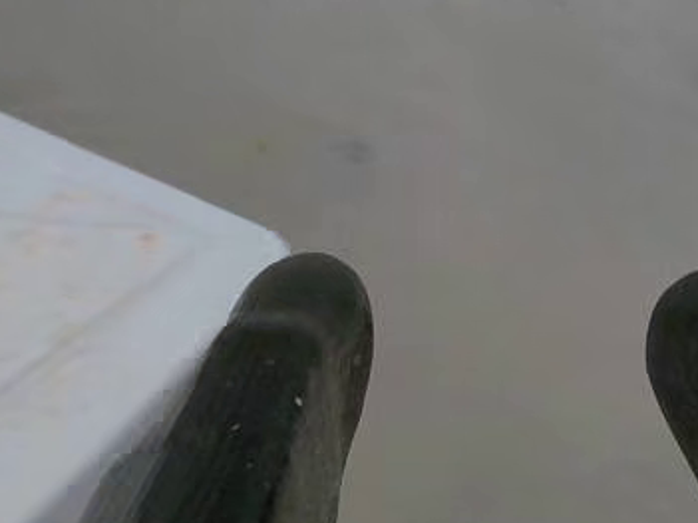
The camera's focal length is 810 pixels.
<question>Which sits further from the lens, pixel 189,434 or pixel 551,154?</question>
<answer>pixel 551,154</answer>
<question>How far is pixel 655,219 from pixel 189,434? I need it in cm.</question>
<answer>52.4</answer>
<question>From the camera, how far is pixel 512,144? I need it in cm.</question>
<answer>55.5</answer>
